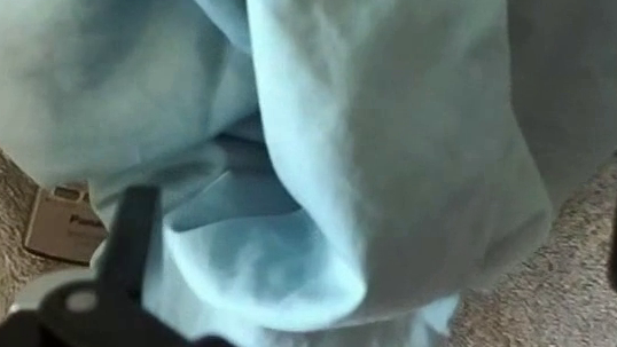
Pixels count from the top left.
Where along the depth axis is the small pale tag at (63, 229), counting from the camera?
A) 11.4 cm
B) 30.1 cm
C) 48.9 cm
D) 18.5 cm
B
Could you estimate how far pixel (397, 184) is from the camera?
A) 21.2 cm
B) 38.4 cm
A
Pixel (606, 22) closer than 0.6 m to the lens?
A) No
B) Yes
B
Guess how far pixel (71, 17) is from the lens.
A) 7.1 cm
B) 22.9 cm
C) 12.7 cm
B
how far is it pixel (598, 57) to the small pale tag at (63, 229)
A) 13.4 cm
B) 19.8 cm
B
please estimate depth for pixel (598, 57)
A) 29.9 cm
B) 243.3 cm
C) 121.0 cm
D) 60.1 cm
A
